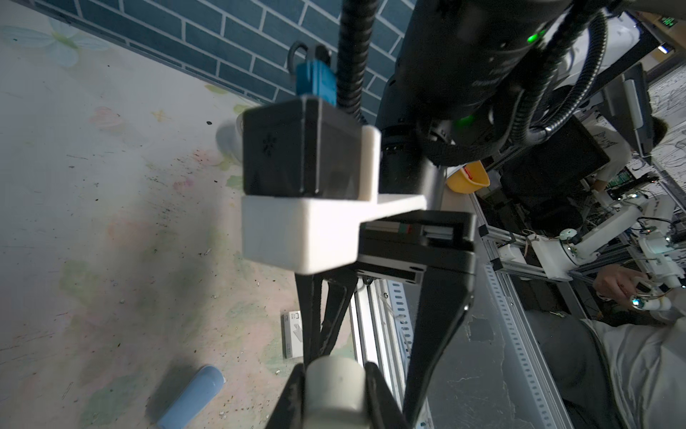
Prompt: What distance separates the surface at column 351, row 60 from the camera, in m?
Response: ~0.071 m.

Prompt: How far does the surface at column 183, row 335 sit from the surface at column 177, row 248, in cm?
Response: ~10.2 cm.

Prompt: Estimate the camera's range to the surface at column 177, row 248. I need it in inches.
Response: ~12.3 in.

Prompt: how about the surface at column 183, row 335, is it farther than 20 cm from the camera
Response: Yep.

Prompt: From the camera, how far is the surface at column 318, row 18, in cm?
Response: ~42.7 cm.

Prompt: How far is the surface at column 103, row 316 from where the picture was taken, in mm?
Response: ~250 mm.

